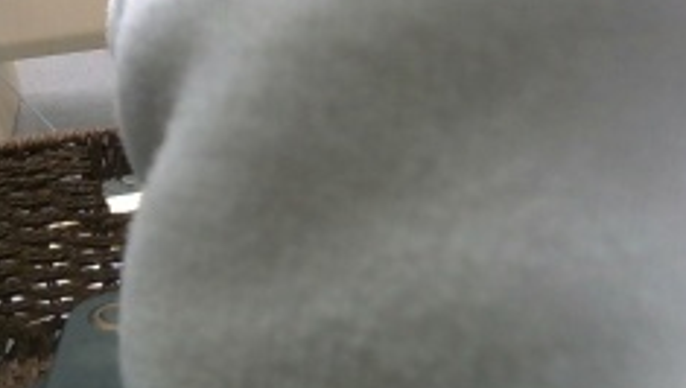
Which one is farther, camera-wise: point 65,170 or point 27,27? point 27,27
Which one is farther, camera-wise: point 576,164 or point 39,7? point 39,7
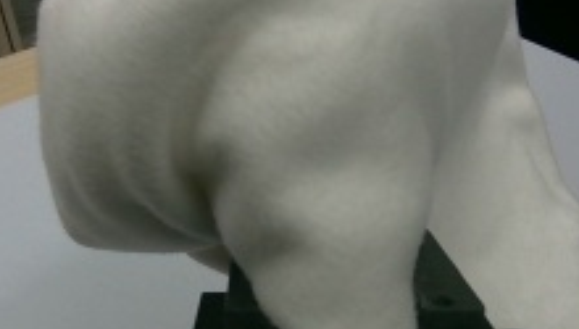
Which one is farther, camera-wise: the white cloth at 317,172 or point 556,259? point 556,259
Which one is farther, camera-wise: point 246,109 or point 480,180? point 480,180
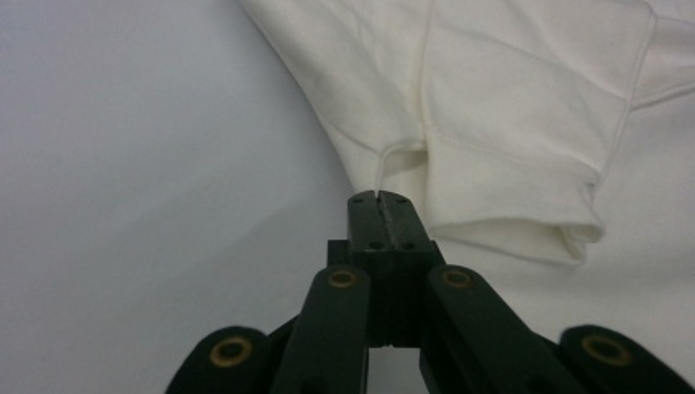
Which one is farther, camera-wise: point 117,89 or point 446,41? point 446,41
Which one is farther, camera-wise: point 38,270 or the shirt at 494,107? the shirt at 494,107
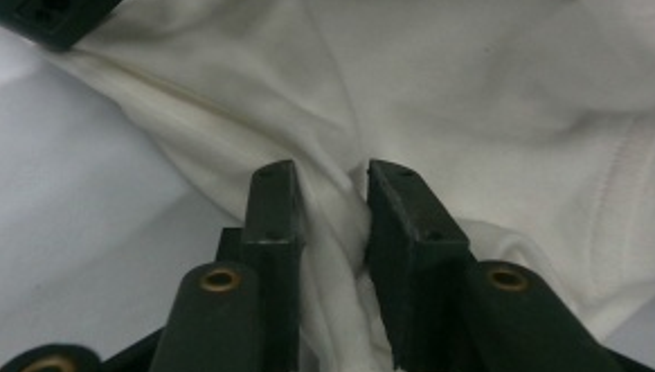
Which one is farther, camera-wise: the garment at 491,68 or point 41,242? the garment at 491,68
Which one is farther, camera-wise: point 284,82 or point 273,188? point 284,82
